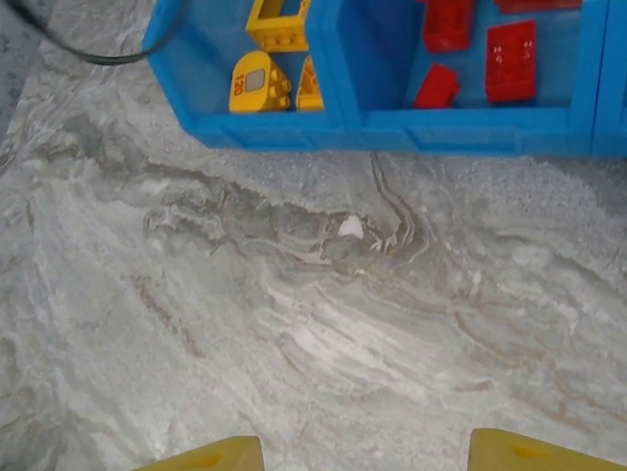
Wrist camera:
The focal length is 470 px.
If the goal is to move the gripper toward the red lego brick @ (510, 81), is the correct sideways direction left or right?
Right
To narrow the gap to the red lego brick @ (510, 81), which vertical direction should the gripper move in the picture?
Up
